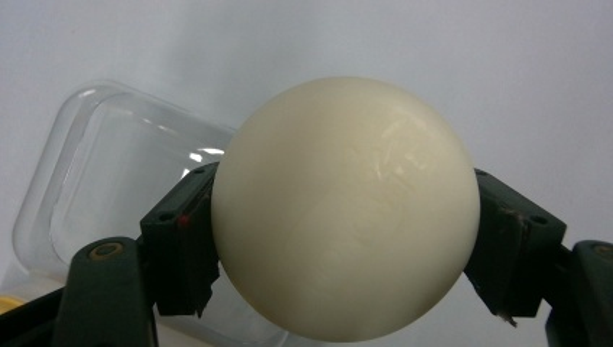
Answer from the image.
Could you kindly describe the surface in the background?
A plain, pale surface
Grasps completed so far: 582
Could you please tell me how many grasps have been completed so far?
582 grasps
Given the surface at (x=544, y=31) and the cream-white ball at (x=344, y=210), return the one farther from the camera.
surface at (x=544, y=31)
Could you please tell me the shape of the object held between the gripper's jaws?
Round, like a ball
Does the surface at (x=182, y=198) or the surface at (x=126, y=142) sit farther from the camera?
surface at (x=126, y=142)
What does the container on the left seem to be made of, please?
It seems to be made of clear plastic.
